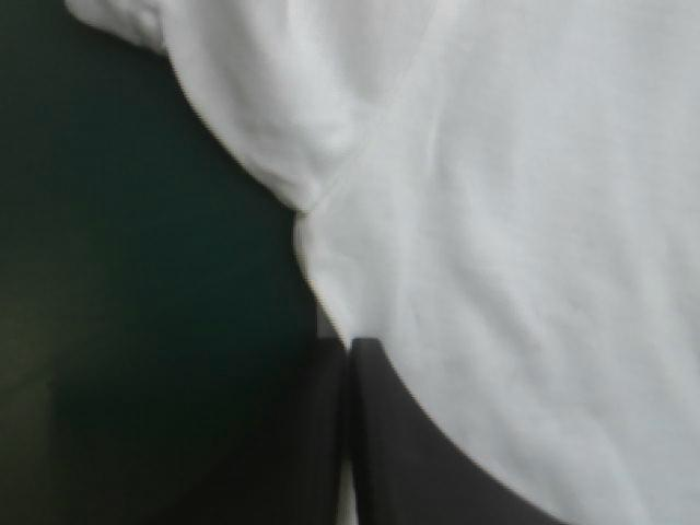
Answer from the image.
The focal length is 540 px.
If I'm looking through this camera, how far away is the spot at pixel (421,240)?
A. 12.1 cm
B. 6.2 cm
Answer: A
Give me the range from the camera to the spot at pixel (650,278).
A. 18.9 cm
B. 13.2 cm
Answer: B
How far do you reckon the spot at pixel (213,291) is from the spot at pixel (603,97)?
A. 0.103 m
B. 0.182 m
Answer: A
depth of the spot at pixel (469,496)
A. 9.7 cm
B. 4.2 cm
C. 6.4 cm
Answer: C
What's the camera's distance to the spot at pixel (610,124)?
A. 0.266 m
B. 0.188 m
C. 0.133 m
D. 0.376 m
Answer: C
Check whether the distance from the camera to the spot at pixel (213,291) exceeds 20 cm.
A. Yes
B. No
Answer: B
